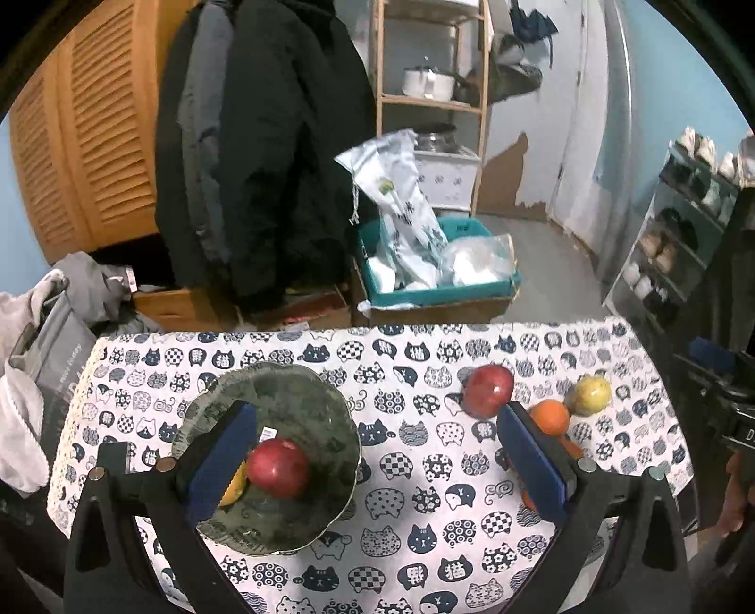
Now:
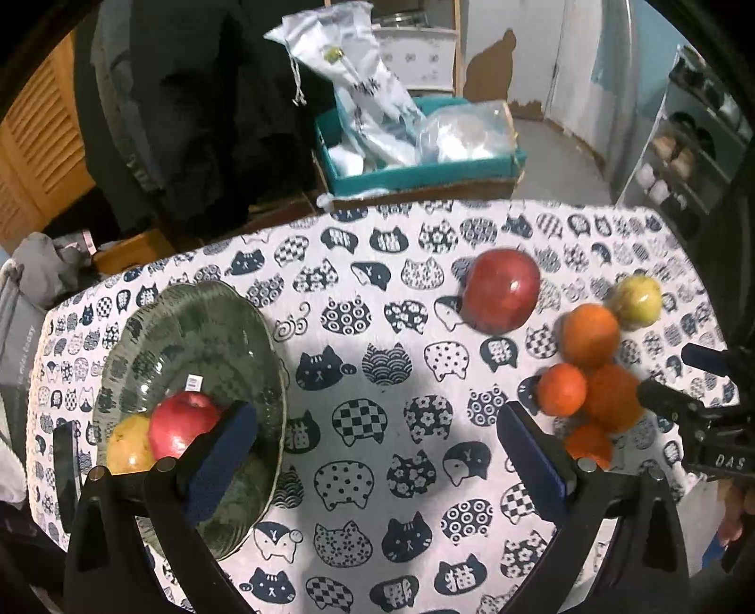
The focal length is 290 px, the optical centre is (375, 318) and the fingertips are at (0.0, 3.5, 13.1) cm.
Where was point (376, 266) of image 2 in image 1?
[408, 370]
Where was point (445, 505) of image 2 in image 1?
[446, 521]
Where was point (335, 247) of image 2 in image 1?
[382, 354]
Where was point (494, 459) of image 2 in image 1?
[477, 495]
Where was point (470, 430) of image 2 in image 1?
[463, 476]
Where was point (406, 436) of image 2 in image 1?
[423, 476]
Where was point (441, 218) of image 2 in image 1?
[453, 338]
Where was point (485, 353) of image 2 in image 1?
[475, 430]
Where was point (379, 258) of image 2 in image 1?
[410, 364]
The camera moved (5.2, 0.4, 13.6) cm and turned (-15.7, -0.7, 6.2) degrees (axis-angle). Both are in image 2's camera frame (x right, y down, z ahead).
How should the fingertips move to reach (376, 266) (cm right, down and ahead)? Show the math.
Same point in image 1: (408, 370)
Lens distortion: small
With the camera's turn undone = (408, 370) rotated by (15.7, 0.7, -6.2) degrees = (412, 286)
Shift in x = 412 − 376 = 36 px
Pixels from centre = 412 − 375 = 37 px
Depth = (focal length × move right − pixels from centre × move ahead) ÷ shift = (290 × 5.2 − 37 × 13.6) ÷ 36 = (1508 − 503.2) ÷ 36 = 1004.8 ÷ 36 = 27.9 cm
Right of the camera = (x − centre x) × depth ÷ focal length = (376 − 375) × 27.9 ÷ 290 = 0.1 cm
Down from the camera = (y − centre y) × depth ÷ focal length = (266 − 318) × 27.9 ÷ 290 = -5.0 cm
Offset = (right, down, depth) − fingertips = (0.1, -5.0, 27.9) − (0.0, 3.5, 13.1) = (0.1, -8.5, 14.8) cm
Would the fingertips close on that exact spot? no
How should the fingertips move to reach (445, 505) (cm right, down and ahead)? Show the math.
Same point in image 1: (446, 521)
Lens distortion: too large to triangulate
Depth ≈ 17.4 cm
Right of the camera ≈ 5.1 cm
Down from the camera ≈ 13.5 cm
Offset = (right, down, depth) − fingertips = (5.1, 13.5, 17.4) − (0.0, 3.5, 13.1) = (5.1, 10.0, 4.3) cm
Would the fingertips close on that exact spot? no
